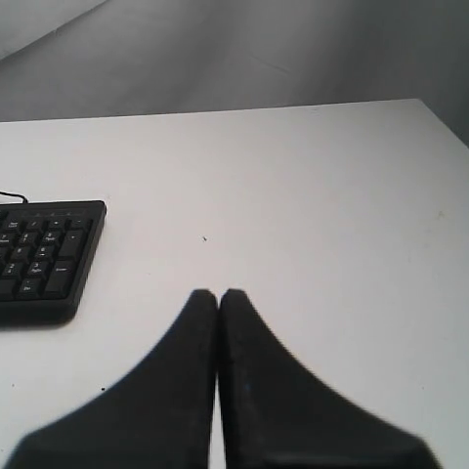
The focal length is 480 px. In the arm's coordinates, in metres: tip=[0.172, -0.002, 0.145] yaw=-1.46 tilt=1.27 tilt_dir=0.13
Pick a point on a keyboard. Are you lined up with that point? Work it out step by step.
Keyboard: at (10, 264)
Where the gripper would land, going straight down: below the image
Gap right in the image ≈ -0.169 m
Gap up in the image ≈ 0.206 m
Image right, in the arm's axes = (cos(yaw), sin(yaw)) = (cos(-1.46), sin(-1.46)) = (0.111, -0.994)
Image up, in the arm's axes = (-sin(yaw), cos(yaw)) = (0.994, 0.111)
Move = gap right · image right + gap up · image up = -0.169 · (0.111, -0.994) + 0.206 · (0.994, 0.111) = (0.186, 0.191) m
Target = tip + move = (0.172, -0.002) + (0.186, 0.191) = (0.358, 0.189) m
Distance to move = √(0.186² + 0.191²) = 0.267 m
Lined up (within 0.02 m)? 0.267 ≥ 0.02, so no
